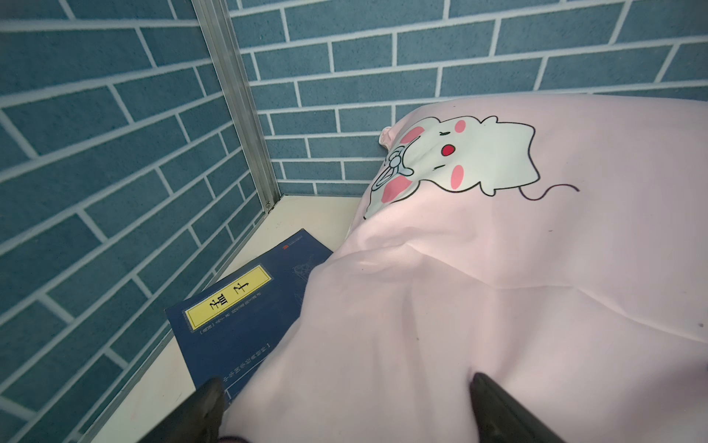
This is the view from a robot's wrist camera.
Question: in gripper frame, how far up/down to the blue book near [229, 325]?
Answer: 0.113 metres down.

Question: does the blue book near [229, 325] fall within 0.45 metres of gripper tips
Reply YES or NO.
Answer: YES.

